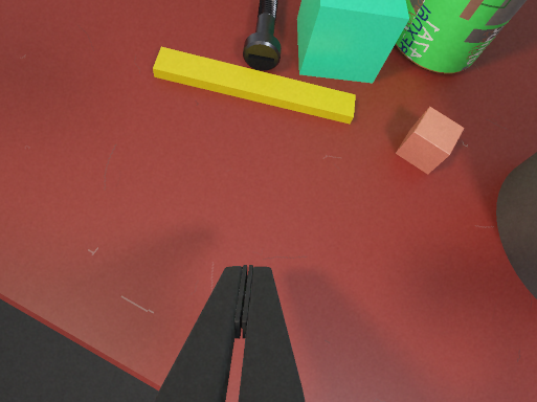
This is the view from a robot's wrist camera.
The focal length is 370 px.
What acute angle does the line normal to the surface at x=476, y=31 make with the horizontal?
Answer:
0°
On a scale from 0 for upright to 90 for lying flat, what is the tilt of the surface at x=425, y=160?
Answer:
0°
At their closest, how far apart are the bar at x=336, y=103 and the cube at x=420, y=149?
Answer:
3 centimeters
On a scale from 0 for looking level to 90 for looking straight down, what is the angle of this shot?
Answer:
64°
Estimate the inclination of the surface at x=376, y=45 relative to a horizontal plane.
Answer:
90°
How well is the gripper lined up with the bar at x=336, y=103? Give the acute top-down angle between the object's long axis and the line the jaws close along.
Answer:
9°
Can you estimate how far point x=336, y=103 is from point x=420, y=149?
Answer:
6 centimeters
